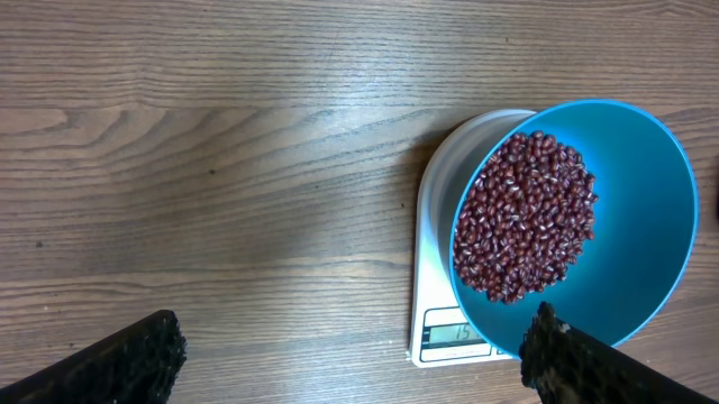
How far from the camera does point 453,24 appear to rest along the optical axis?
28.7cm

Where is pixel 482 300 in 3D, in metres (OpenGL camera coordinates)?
(0.092, -0.073, -0.274)

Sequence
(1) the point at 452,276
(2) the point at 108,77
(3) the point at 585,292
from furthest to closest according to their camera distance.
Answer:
(3) the point at 585,292 > (2) the point at 108,77 > (1) the point at 452,276

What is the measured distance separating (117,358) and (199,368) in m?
0.268

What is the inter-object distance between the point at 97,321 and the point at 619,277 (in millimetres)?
398

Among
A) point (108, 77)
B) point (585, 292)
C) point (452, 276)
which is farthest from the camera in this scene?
point (585, 292)

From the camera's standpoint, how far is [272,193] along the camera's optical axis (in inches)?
11.29

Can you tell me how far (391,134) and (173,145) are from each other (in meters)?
0.166

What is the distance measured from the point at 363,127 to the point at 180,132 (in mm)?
137

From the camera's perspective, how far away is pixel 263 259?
295 mm

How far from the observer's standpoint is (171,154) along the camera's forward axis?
0.269 metres

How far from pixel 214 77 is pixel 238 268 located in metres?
0.147

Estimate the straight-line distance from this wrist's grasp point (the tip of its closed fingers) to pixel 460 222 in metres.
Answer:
0.178

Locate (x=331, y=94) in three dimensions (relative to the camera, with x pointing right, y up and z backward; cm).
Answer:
(-2.2, 8.4, -28.1)

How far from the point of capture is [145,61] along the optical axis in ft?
0.838

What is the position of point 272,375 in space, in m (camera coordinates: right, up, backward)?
(-0.076, -0.149, -0.314)

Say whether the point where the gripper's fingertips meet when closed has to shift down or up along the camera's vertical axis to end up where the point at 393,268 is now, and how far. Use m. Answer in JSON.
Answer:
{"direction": "down", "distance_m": 0.023}

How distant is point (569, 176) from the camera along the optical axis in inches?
10.33

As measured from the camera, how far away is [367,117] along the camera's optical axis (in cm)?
28.9

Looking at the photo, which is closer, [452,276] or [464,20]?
[452,276]

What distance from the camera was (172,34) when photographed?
0.839ft

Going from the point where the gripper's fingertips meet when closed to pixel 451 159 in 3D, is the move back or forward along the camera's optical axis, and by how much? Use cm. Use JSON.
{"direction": "forward", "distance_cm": 16.4}

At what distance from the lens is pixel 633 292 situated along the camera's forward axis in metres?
0.255

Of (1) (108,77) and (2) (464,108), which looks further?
(2) (464,108)

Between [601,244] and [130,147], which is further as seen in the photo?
[601,244]

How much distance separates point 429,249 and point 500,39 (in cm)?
18.1

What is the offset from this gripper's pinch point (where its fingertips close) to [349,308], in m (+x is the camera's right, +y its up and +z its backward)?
(-0.008, -0.057, -0.220)
